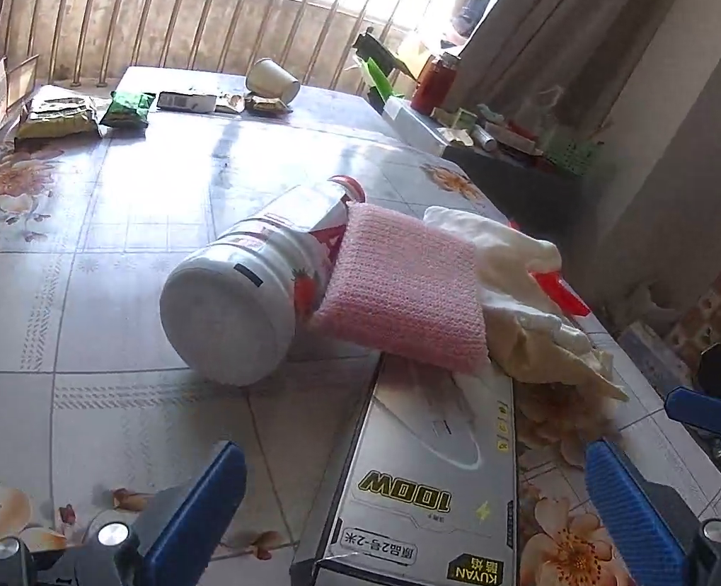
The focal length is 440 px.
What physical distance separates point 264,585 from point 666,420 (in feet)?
1.157

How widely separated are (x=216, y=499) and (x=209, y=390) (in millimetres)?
118

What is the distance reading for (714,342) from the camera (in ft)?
3.915

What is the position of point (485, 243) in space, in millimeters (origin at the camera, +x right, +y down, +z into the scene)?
(85, -35, 290)

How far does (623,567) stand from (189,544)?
9.52 inches

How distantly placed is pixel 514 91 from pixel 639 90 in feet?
1.434

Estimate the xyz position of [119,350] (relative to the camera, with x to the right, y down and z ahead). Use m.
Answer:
(-0.128, 0.027, 0.203)

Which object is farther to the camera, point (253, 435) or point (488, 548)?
point (253, 435)

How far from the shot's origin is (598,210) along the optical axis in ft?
4.204

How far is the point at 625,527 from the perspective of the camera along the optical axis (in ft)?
0.252

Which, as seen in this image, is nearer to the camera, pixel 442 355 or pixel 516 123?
pixel 442 355

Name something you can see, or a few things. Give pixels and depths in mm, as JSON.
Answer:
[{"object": "tipped paper cup", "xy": [274, 81], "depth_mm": 711}, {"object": "toppled white plastic bottle", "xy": [252, 294], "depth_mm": 174}, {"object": "floral tablecloth", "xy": [83, 244], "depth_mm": 251}, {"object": "long silver cardboard box", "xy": [422, 527], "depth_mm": 149}, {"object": "pink knitted sponge", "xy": [398, 294], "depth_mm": 213}]

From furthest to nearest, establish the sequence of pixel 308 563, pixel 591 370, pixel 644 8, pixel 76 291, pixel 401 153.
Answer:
pixel 644 8
pixel 401 153
pixel 591 370
pixel 76 291
pixel 308 563

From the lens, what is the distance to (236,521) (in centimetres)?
15.9

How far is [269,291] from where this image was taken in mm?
180

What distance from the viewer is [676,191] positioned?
3.880ft

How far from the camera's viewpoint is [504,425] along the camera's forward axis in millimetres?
206

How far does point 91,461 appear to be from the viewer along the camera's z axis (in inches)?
6.01
